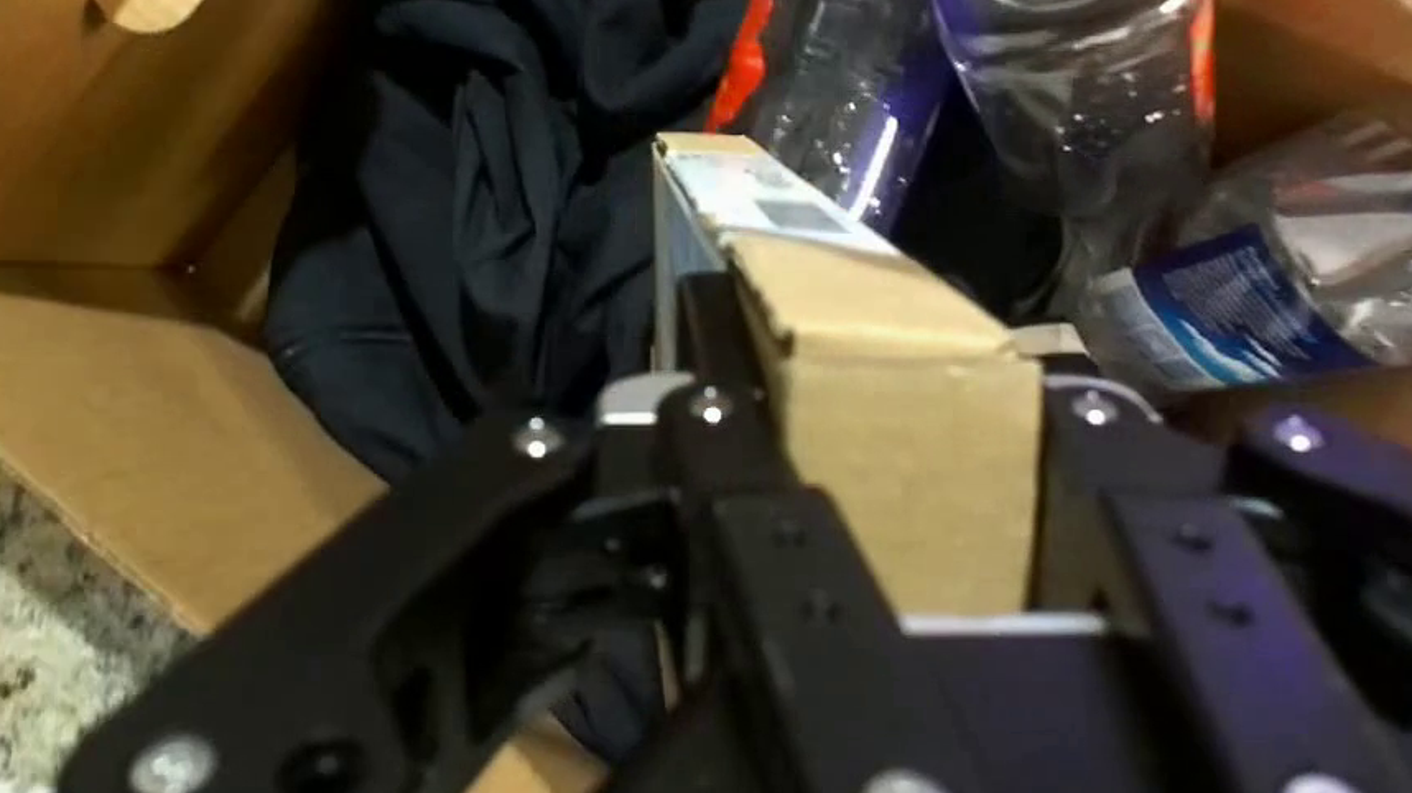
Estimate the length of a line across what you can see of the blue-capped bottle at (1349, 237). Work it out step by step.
Actual size ≈ 6.7 cm
Opposite edges: (1303, 134), (1405, 364)
Size in pixels = √((1405 − 1303)² + (364 − 134)²) = 252 px
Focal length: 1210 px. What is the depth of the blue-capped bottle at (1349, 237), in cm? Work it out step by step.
Depth = focal length × actual size / size in pixels = 1210 × 6.7 / 252 = 32.2 cm
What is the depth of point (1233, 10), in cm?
35.0
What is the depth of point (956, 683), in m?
0.09
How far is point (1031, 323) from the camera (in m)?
0.44
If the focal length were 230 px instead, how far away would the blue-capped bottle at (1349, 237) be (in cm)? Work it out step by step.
Depth = focal length × actual size / size in pixels = 230 × 6.7 / 252 = 6.1 cm
